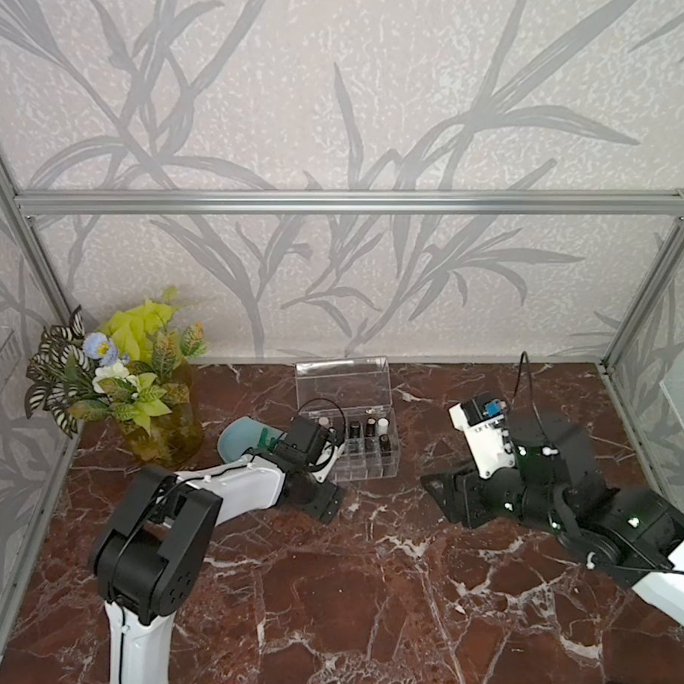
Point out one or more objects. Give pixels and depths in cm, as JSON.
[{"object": "artificial flowers in yellow vase", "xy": [131, 370], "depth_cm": 89.8}, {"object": "clear acrylic lipstick organizer", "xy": [357, 390], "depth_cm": 118.3}]
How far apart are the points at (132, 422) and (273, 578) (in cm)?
34.7
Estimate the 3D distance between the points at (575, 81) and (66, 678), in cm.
118.3
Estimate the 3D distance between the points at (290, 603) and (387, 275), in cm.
65.2
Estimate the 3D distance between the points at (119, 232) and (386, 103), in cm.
53.0
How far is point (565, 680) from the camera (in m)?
0.813
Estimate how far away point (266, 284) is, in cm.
112.1
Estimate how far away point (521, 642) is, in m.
0.853
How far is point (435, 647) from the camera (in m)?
0.845
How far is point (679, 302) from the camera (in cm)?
106.1
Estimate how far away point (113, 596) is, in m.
0.553
